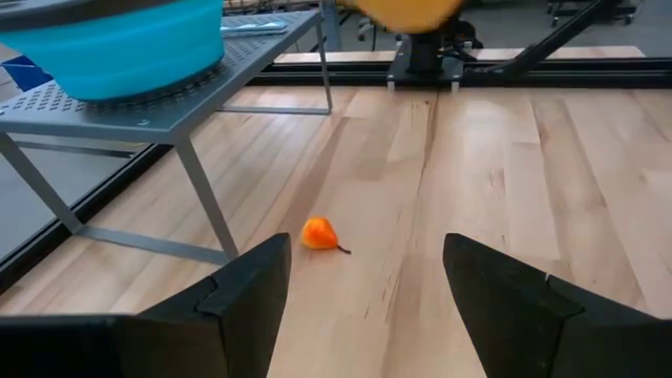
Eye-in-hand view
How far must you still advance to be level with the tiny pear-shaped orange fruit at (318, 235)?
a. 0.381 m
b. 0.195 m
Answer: b
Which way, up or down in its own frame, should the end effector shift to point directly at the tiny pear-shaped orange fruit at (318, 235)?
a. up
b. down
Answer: b
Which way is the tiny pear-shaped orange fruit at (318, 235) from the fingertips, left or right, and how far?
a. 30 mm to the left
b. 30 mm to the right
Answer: a
